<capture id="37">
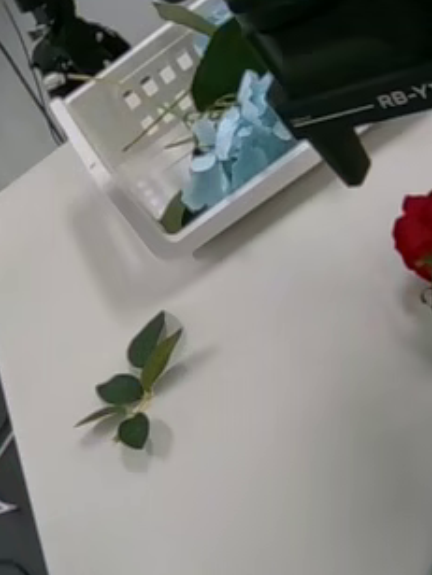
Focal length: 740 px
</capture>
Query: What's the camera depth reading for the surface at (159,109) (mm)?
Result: 903 millimeters
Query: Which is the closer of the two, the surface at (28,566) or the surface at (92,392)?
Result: the surface at (92,392)
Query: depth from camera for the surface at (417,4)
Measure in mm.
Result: 322 millimeters
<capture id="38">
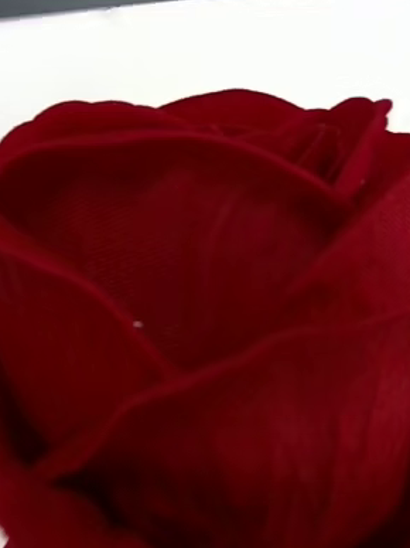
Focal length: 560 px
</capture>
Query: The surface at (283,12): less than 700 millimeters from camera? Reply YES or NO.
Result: YES
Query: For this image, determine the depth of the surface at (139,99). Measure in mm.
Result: 396 millimeters
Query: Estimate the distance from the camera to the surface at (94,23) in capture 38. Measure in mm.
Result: 405 millimeters
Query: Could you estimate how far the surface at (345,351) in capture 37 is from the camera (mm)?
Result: 556 millimeters
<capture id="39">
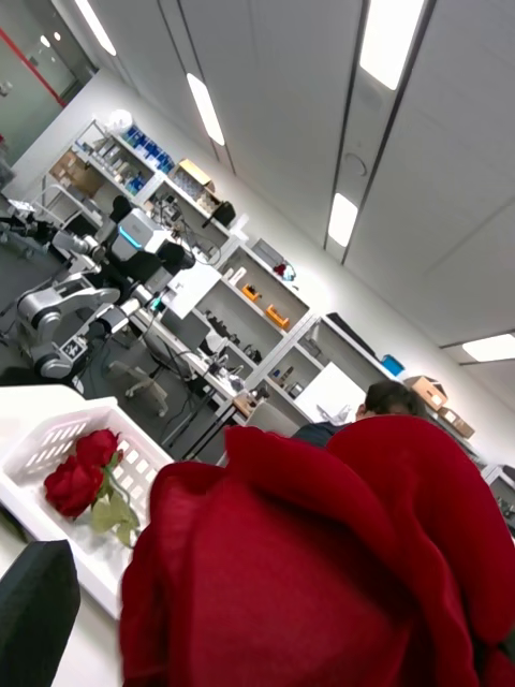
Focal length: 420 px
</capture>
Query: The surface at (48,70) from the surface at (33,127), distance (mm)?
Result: 840 millimeters
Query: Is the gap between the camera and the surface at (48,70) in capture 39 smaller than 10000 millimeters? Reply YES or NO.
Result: YES
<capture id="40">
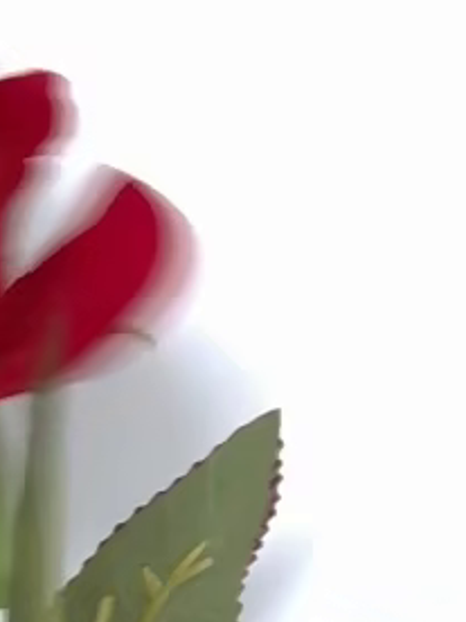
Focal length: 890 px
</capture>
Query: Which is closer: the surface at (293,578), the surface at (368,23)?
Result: the surface at (293,578)
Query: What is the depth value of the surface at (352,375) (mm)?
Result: 199 millimeters
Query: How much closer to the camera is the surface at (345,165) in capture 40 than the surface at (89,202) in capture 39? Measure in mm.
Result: 5788 millimeters
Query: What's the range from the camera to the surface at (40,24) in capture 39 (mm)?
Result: 5778 millimeters
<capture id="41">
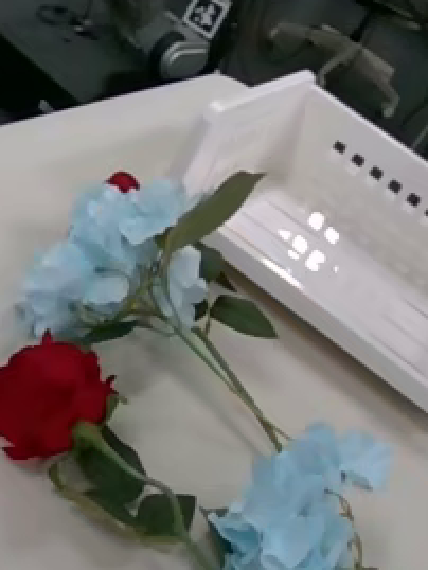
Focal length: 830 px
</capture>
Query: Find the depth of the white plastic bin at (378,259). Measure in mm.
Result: 960 millimeters
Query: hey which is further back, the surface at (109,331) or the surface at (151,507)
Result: the surface at (109,331)
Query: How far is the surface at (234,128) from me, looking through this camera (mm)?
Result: 830 millimeters
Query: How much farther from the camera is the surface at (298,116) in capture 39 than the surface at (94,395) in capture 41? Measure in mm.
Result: 3165 millimeters
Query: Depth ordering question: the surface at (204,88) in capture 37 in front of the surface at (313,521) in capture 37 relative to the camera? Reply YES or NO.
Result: NO
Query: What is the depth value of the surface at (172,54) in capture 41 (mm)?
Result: 2407 millimeters
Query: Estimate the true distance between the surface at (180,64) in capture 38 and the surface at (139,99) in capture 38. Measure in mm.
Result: 50 millimeters
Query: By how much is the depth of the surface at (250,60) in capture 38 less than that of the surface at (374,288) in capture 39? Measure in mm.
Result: 5126 millimeters
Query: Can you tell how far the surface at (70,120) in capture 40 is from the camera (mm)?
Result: 191 millimeters
